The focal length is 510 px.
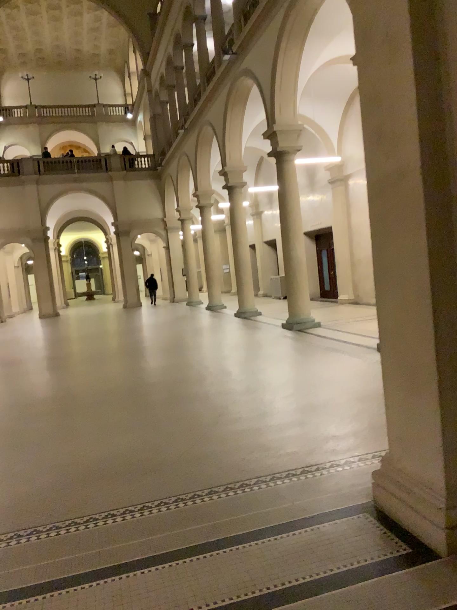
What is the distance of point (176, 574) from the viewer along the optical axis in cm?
273

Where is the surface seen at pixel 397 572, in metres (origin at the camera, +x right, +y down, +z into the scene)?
(0.87, 1.39, 2.58)

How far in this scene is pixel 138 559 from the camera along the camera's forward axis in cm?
291

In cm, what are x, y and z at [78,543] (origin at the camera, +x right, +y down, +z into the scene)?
(-93, 153, 316)

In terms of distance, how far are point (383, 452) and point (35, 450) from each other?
127 inches

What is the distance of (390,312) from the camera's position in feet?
10.0

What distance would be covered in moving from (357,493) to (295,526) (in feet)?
1.89

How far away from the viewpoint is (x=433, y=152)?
8.74ft

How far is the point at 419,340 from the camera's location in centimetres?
280

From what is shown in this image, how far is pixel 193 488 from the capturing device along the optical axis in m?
3.79

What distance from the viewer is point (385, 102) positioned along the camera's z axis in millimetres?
2852

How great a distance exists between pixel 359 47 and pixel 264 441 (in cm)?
324

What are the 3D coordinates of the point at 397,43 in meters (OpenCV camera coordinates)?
(0.91, -1.36, 2.70)

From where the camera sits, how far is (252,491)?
3648 mm

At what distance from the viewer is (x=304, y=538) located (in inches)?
116

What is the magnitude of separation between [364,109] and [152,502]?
3002 mm

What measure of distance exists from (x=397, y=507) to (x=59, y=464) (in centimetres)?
292

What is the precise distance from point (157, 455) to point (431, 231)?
10.1 ft
